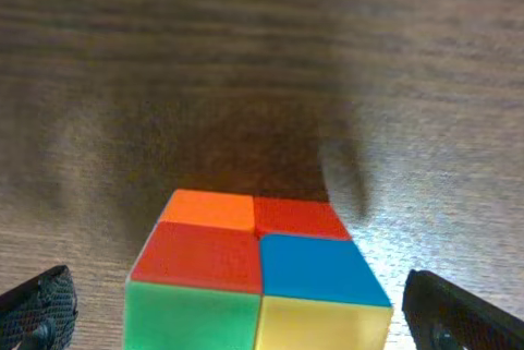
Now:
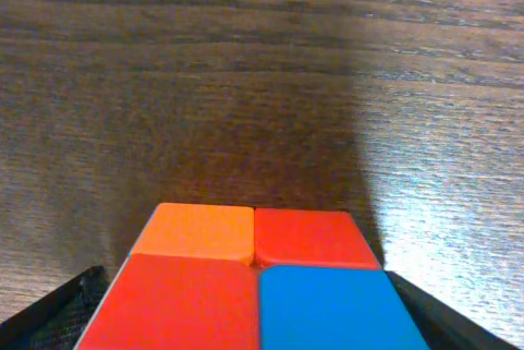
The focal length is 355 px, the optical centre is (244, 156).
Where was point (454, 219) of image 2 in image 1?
[408, 208]
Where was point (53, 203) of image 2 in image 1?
[77, 193]
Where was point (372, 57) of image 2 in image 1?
[338, 77]
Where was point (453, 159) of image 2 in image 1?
[404, 158]
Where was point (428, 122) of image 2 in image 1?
[383, 128]
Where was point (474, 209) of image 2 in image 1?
[423, 200]
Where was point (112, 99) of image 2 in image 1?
[130, 108]
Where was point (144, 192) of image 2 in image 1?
[153, 184]
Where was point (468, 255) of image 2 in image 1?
[420, 239]
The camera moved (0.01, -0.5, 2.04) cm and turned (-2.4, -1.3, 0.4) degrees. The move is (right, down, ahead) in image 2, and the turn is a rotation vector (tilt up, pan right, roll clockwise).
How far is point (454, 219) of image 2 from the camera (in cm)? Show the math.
Same point in image 1: (408, 208)
Lens distortion: small
Without the rotation = (408, 208) rotated by (2.4, 1.3, -0.4) degrees = (417, 192)
Disparity in x = 417 − 454 = -37 px
Pixels from centre = 417 − 244 = 173 px
Depth = (focal length × move right − pixels from centre × move ahead) / disparity = (355 × 0.01 − 173 × 2.04) / (-37) = (3.55 − 352.92) / (-37) = -349.37 / (-37) = 9.4 cm
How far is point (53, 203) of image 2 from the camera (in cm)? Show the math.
Same point in image 1: (77, 193)
Lens distortion: small
Without the rotation = (77, 193) rotated by (2.4, 1.3, -0.4) degrees = (88, 179)
Disparity in x = 88 − 53 = 35 px
Pixels from centre = 88 − 244 = -156 px
Depth = (focal length × move right − pixels from centre × move ahead) / disparity = (355 × 0.01 − (-156) × 2.04) / 35 = (3.55 − (-318.24)) / 35 = 321.79 / 35 = 9.2 cm
